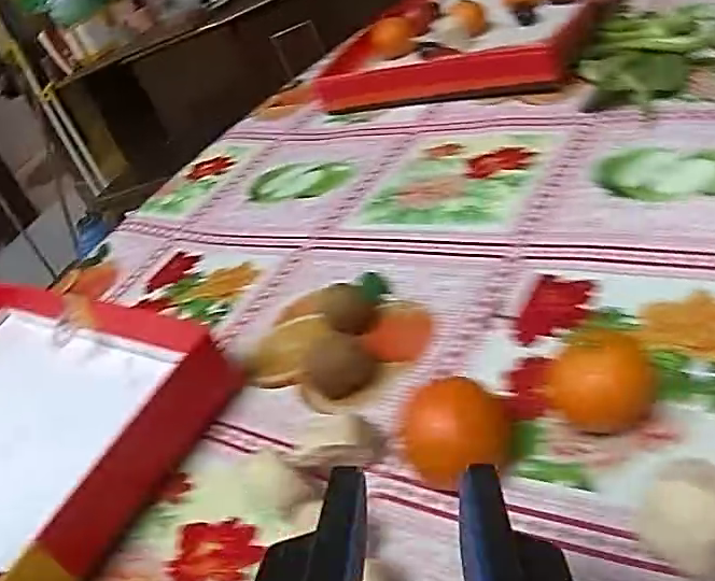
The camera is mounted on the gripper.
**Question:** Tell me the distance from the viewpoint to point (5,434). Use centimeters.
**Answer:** Around 31.6 centimeters.

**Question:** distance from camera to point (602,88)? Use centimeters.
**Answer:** Depth: 37.2 centimeters.

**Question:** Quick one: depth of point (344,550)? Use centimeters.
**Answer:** Looks like 9.1 centimeters.

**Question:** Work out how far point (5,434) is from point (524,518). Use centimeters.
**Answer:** It's about 27.5 centimeters.

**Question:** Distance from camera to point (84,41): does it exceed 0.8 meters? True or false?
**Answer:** True.

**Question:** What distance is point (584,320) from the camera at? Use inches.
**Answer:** It's roughly 9.2 inches from the lens.

